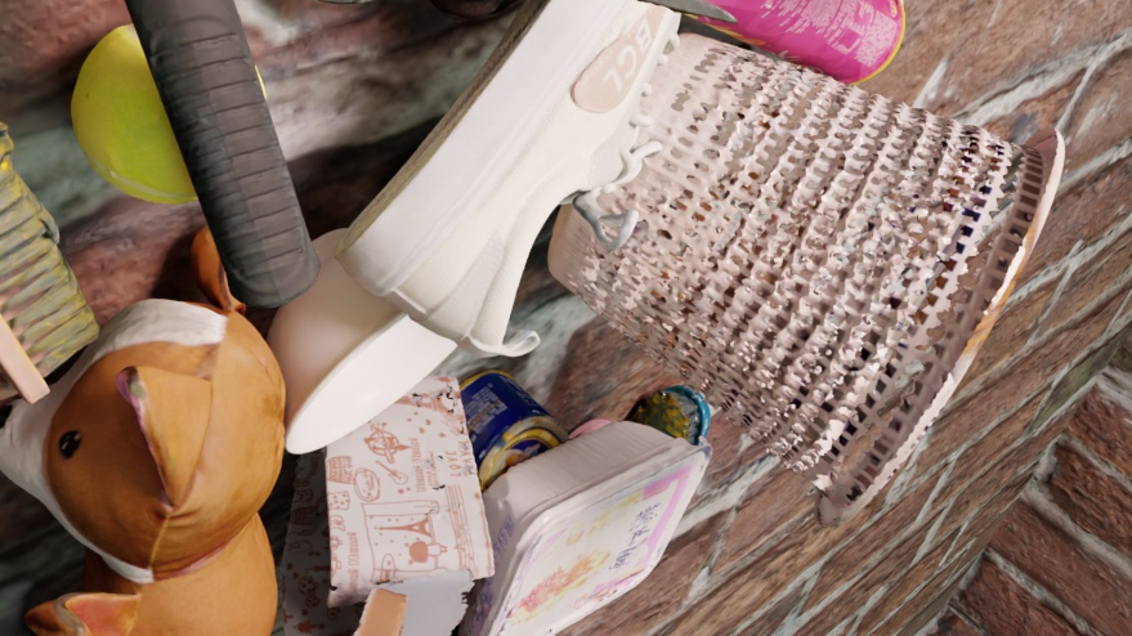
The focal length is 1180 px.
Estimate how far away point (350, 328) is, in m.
0.506
